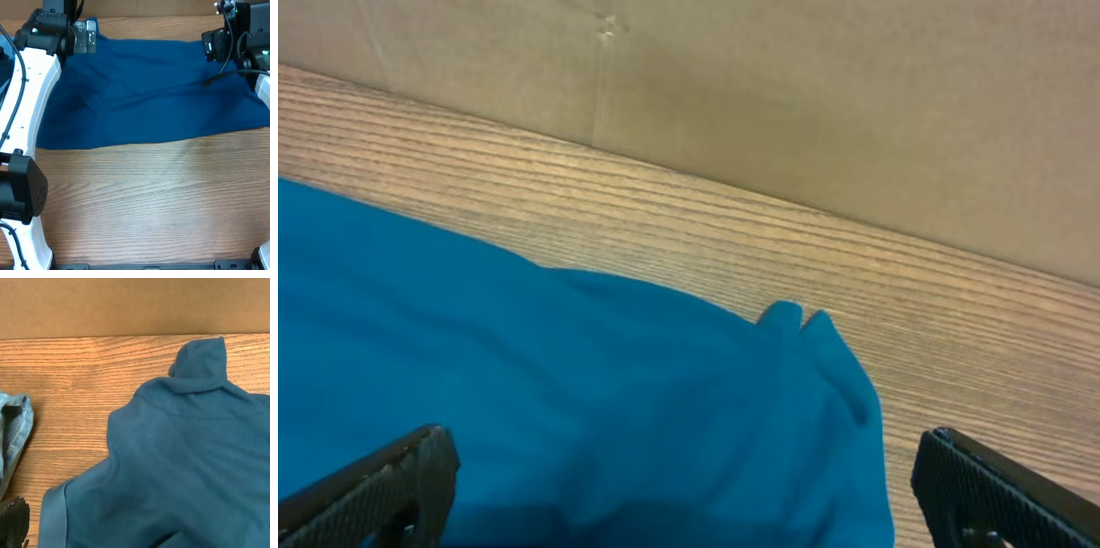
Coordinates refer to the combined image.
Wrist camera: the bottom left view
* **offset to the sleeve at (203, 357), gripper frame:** 2 inches right, then 0 inches up, then 9 inches forward
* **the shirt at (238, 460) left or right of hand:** right
